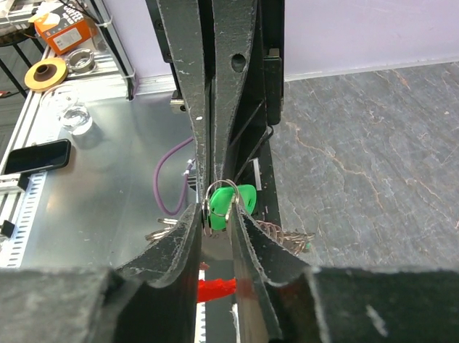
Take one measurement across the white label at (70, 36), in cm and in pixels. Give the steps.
Real size ≈ 7.2 cm
Edges: (56, 45), (78, 32)
Size in the image = √((78 - 56)² + (45 - 32)²) = 26 px
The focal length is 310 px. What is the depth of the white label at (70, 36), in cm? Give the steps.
Distance = focal length · real size / size in the image = 310 · 7.2 / 26 = 85.8 cm
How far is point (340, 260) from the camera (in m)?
0.52
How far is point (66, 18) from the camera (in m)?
0.90
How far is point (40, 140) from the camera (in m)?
0.75
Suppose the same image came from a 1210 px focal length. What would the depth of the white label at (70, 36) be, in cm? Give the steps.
Distance = focal length · real size / size in the image = 1210 · 7.2 / 26 = 335.1 cm
